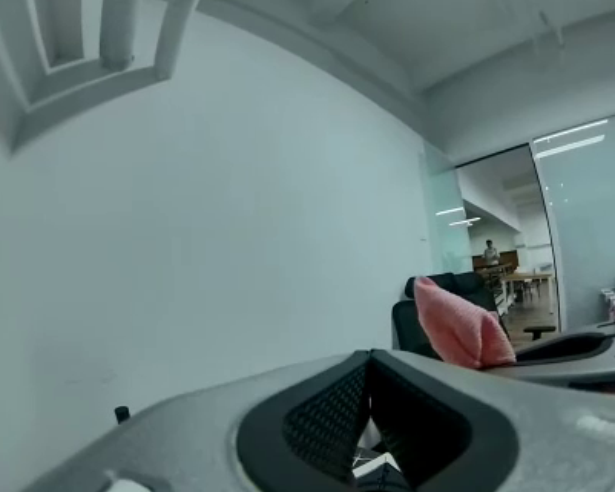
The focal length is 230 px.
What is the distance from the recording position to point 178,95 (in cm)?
87.7

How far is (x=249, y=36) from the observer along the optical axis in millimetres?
1096

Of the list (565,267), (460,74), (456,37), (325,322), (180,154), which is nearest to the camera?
(180,154)

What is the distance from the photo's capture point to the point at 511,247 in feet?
8.864

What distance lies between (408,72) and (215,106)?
8.565 feet

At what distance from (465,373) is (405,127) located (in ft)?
7.620

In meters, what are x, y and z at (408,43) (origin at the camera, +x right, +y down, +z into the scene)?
(0.971, -2.264, 1.870)

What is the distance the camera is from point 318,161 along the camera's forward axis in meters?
1.240

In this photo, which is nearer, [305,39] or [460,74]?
[305,39]

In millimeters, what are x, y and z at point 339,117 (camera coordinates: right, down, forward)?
(178, -845, 1392)

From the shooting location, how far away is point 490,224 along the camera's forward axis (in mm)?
2958

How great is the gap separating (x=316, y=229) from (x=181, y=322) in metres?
0.711

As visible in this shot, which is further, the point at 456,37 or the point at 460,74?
the point at 460,74

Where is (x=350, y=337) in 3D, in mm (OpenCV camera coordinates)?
(211, 493, 1178)

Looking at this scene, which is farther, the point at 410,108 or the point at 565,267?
the point at 410,108

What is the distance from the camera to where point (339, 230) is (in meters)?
1.252

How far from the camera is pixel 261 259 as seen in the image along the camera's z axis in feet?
3.257

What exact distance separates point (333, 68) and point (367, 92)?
41.9cm

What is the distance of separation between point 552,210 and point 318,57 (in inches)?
103.49

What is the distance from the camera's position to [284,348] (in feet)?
3.202

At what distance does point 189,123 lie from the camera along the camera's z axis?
0.896m

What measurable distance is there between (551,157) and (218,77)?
2.858 m

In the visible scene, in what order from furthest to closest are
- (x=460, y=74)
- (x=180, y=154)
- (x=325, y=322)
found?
(x=460, y=74) → (x=325, y=322) → (x=180, y=154)
